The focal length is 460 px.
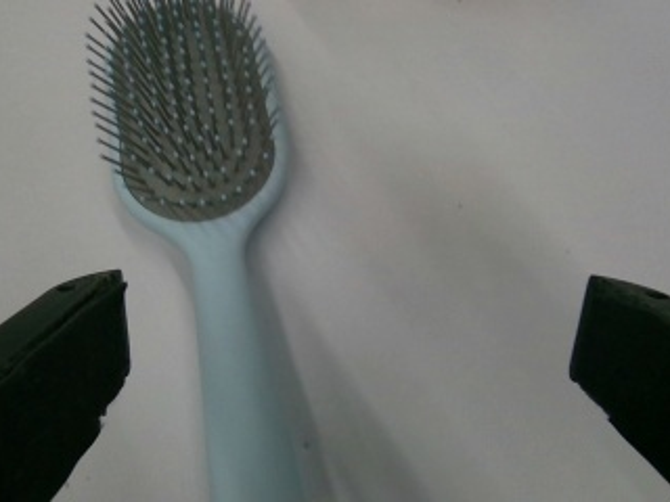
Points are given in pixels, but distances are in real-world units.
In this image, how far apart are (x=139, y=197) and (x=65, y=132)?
6.3 cm

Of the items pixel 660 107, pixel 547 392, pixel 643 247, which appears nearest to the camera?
pixel 547 392

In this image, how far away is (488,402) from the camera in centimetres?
17.8

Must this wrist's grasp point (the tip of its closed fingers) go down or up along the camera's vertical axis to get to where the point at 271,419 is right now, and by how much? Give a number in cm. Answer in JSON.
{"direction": "down", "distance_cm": 5.3}

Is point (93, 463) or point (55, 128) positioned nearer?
point (93, 463)

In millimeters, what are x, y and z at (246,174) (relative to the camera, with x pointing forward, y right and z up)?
(173, -35, 29)

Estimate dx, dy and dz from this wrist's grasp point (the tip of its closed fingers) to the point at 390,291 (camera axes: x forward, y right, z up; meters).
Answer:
(0.075, 0.022, -0.008)

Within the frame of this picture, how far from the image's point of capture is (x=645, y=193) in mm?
213

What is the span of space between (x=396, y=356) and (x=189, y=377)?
0.264 feet

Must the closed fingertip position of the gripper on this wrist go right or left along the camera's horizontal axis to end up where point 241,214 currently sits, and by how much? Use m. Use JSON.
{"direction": "left", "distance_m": 0.037}

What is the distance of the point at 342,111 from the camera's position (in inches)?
8.33

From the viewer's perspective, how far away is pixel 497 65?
0.23 meters

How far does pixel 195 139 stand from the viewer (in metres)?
0.17

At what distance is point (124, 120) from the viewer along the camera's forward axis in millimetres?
168

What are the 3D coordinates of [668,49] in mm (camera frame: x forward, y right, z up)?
(242, 168, 102)

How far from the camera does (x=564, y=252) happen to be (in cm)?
20.0

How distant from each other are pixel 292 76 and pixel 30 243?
0.450ft

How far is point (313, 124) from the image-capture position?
0.21 meters

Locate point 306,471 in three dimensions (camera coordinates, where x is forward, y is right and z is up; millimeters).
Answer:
(164, -11, -80)

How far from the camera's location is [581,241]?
20.2cm

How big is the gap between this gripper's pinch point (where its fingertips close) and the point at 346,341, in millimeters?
72

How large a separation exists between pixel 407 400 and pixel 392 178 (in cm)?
9.3

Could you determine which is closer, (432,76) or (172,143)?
(172,143)

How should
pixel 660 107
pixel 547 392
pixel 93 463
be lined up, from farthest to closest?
pixel 660 107 → pixel 547 392 → pixel 93 463

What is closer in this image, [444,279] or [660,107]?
[444,279]

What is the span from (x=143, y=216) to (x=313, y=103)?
0.09m

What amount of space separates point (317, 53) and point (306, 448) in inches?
6.98
